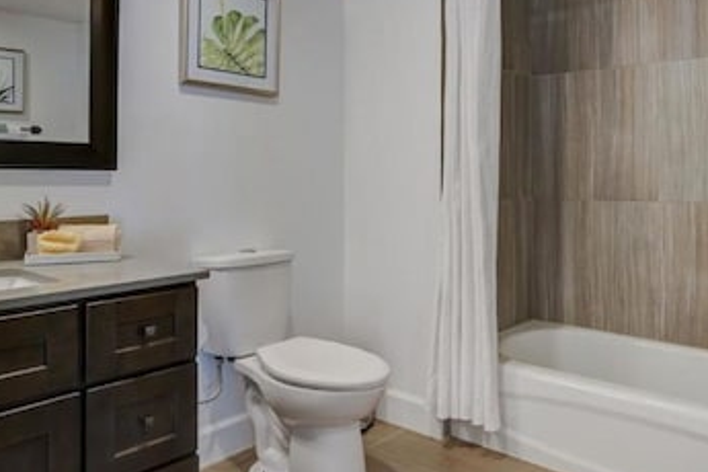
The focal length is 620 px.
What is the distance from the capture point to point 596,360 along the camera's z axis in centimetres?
290

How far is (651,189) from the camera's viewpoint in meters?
2.75

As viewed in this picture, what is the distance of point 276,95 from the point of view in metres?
2.58

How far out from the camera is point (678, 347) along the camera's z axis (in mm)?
2691

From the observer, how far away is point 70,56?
1.92 meters

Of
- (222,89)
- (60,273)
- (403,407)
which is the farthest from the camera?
(403,407)

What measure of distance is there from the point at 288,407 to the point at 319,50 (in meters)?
1.57

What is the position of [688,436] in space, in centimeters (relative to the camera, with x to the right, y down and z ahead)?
(110, 65, 211)

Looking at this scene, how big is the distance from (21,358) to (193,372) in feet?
1.50

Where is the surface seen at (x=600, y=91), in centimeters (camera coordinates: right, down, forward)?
(116, -69, 286)

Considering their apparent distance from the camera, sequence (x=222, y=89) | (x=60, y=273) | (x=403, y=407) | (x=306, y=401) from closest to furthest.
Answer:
(x=60, y=273)
(x=306, y=401)
(x=222, y=89)
(x=403, y=407)

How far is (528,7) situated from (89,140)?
219cm

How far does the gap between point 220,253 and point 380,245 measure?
770mm

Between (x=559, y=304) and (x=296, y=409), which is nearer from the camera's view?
(x=296, y=409)

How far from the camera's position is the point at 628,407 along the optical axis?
223cm

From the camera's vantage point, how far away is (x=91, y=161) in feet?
6.50

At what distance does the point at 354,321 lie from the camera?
2965mm

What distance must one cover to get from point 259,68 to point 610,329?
78.2 inches

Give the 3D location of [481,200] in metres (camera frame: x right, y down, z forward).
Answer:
(0.51, -0.15, 2.45)

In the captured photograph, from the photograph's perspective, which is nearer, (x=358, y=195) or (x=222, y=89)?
(x=222, y=89)

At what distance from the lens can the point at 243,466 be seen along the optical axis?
8.10 ft

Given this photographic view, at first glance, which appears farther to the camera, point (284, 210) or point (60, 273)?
point (284, 210)

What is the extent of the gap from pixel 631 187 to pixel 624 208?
98 millimetres
